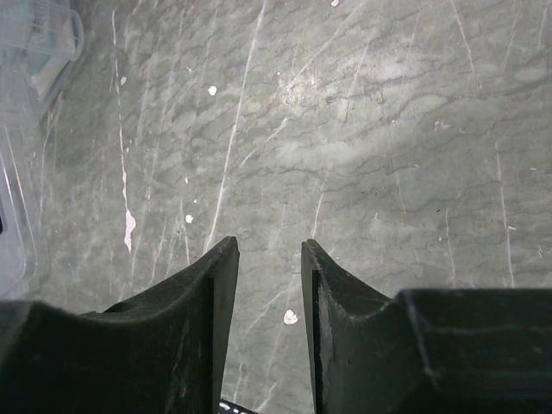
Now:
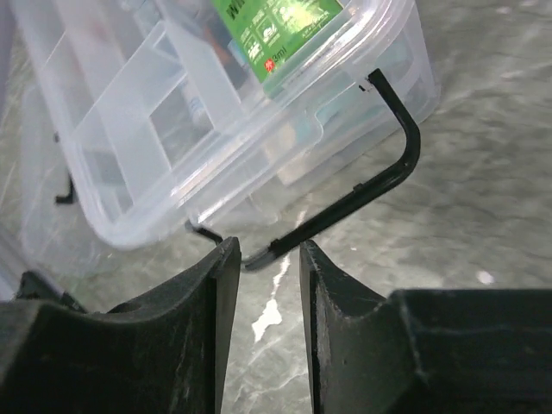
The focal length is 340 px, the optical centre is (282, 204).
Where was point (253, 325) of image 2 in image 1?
[124, 240]
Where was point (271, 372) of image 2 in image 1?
[144, 269]
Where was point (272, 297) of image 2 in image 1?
[126, 208]
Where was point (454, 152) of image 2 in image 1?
[169, 23]
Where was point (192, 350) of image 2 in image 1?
on the gripper
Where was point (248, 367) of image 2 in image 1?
[133, 278]
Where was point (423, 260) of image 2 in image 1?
[182, 107]
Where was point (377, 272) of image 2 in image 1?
[165, 138]
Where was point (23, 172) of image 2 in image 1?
out of view
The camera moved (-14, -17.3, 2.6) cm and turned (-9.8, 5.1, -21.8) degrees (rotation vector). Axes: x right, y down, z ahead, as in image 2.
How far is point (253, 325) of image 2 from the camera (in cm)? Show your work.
Match in image 1: (124, 240)
Lens distortion: small
Without the rotation = (124, 240) rotated by (9.8, -5.1, 21.8) degrees = (93, 112)
Parallax in y = 112 - 325 = -213 px
Pixels from centre = 112 - 204 = -92 px
Depth = (focal length × move down - pixels from centre × move ahead) / parallax = (340 × (-17.3) - (-92) × 2.6) / (-213) = (-5882 - (-239.2)) / (-213) = -5642.8 / (-213) = 26.5 cm
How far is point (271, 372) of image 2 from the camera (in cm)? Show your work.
Match in image 1: (144, 269)
Lens distortion: small
Without the rotation = (144, 269) rotated by (9.8, -5.1, 21.8) degrees = (105, 149)
Parallax in y = 149 - 372 = -223 px
Pixels from centre = 149 - 204 = -55 px
Depth = (focal length × move down - pixels from centre × move ahead) / parallax = (340 × (-17.3) - (-55) × 2.6) / (-223) = (-5882 - (-143)) / (-223) = -5739 / (-223) = 25.7 cm
